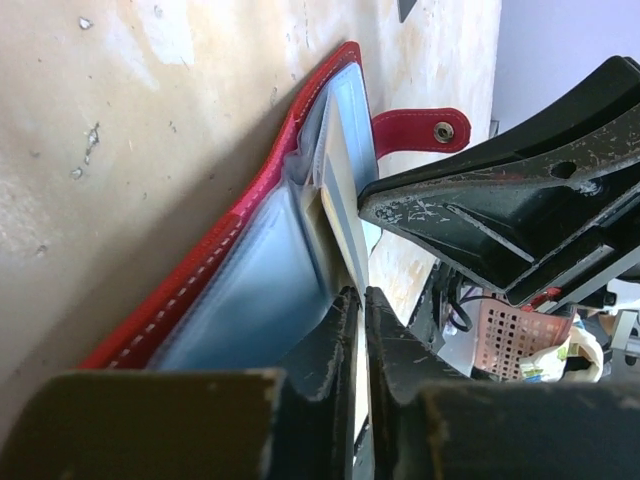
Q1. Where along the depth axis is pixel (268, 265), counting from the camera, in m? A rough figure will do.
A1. 0.12 m

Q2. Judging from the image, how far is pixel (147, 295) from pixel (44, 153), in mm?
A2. 38 mm

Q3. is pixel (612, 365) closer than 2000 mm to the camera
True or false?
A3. true

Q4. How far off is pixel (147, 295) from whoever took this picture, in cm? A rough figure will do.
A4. 10 cm

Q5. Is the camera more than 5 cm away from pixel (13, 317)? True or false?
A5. true

